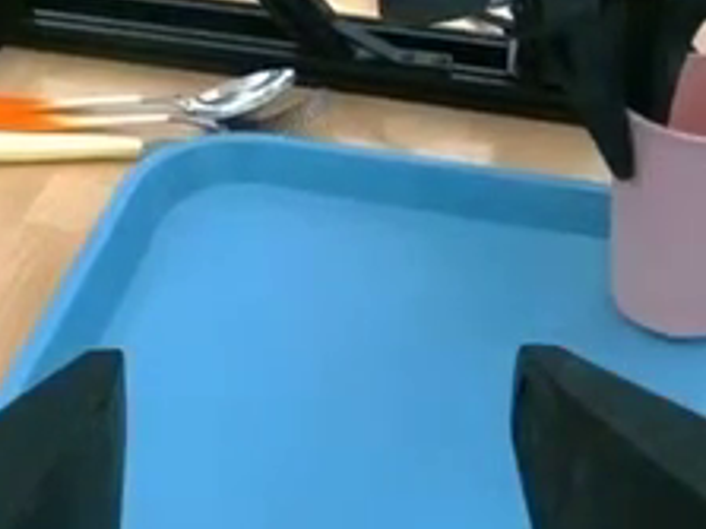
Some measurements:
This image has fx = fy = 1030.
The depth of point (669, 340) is 48.1 centimeters.
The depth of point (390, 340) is 46.1 centimeters.
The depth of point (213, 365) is 43.5 centimeters.
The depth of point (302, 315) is 46.7 centimeters.
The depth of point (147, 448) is 39.5 centimeters.
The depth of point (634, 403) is 9.4 centimeters.
